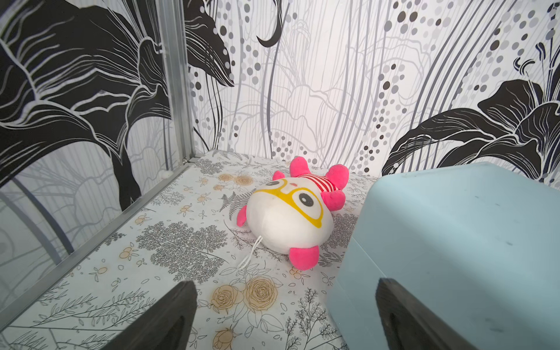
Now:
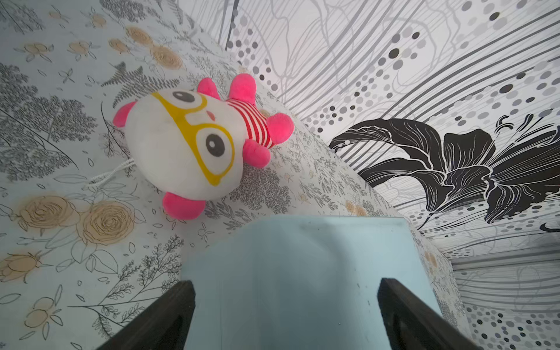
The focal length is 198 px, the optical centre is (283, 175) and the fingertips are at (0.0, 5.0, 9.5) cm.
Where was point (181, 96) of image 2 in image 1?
[272, 183]
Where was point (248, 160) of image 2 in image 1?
[329, 206]
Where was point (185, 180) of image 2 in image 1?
[299, 232]
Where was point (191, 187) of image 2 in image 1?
[305, 235]
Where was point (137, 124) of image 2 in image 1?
[256, 210]
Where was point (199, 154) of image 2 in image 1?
[300, 208]
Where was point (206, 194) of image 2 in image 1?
[316, 238]
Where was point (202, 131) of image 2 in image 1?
[294, 194]
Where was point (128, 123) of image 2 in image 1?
[249, 214]
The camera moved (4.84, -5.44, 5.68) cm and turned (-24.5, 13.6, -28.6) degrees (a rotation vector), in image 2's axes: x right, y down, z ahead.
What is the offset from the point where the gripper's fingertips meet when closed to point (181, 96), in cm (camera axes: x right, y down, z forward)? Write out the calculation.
In image 1: (272, 183)
Lens distortion: small
Corrected for the turn = (272, 183) rotated by (24.5, -13.6, 28.6) degrees = (242, 76)
Shift in x = 242 − 181 = 61 px
Pixels from centre = 242 − 283 = -41 px
Depth = (focal length × move right − pixels from centre × move ahead) / shift = (198 × 4.84 − (-41) × 5.68) / 61 = (958.32 − (-232.88)) / 61 = 1191.2 / 61 = 19.5 cm
Right of the camera ≈ -10.1 cm
Down from the camera ≈ -7.4 cm
From the fingertips = (right, down, depth) − fingertips = (-10.1, -7.4, 19.5) − (0.0, 5.0, 9.5) = (-10.1, -12.4, 10.0) cm
Would closing now pinch that exact spot? no
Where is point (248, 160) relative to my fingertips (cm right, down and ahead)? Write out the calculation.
In image 1: (329, 206)
Lens distortion: small
Corrected for the turn = (329, 206) rotated by (24.5, -13.6, 28.6) degrees = (284, 130)
Shift in x = 284 − 248 = 36 px
Pixels from centre = 284 − 283 = 1 px
Depth = (focal length × move right − pixels from centre × move ahead) / shift = (198 × 4.84 − 1 × 5.68) / 36 = (958.32 − 5.68) / 36 = 952.64 / 36 = 26.5 cm
Right of the camera = (x − centre x) × depth / focal length = (248 − 283) × 26.5 / 198 = -4.7 cm
Down from the camera = (y − centre y) × depth / focal length = (160 − 175) × 26.5 / 198 = -2.0 cm
From the fingertips = (right, down, depth) − fingertips = (-4.7, -2.0, 26.5) − (0.0, 5.0, 9.5) = (-4.7, -7.0, 17.0) cm
Would closing now pinch that exact spot? no
